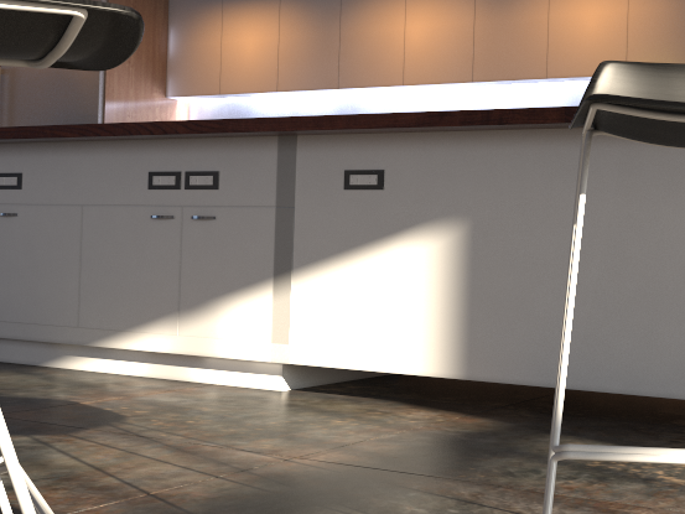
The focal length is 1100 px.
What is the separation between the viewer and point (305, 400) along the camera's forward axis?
376 centimetres

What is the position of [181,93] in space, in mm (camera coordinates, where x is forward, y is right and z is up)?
(7811, -1102, 1134)

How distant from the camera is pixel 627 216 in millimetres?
3205

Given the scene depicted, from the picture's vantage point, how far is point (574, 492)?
2.36 m

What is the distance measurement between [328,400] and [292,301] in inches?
15.0

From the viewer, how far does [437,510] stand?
2184 mm

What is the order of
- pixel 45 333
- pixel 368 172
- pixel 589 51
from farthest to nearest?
pixel 589 51, pixel 45 333, pixel 368 172

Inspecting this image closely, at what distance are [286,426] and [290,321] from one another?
2.46ft

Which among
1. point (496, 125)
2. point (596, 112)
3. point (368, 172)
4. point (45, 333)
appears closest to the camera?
point (596, 112)

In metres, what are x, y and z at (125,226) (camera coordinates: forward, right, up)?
(4.36, -0.82, 0.12)

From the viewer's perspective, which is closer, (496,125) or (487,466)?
(487,466)

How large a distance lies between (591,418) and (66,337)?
7.16 ft

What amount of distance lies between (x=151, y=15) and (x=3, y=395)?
14.8 feet

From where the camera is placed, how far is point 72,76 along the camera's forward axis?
7.53m

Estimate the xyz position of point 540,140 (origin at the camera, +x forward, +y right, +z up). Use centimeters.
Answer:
(337, 62, 36)

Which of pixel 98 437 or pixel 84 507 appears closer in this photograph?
pixel 84 507

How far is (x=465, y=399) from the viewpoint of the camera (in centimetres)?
385

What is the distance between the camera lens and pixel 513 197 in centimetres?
342

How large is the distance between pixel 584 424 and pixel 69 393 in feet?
5.72

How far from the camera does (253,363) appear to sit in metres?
4.08

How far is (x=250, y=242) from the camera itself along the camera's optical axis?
4.02 m

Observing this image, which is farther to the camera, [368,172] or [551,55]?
[551,55]

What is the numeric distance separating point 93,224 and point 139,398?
3.14ft
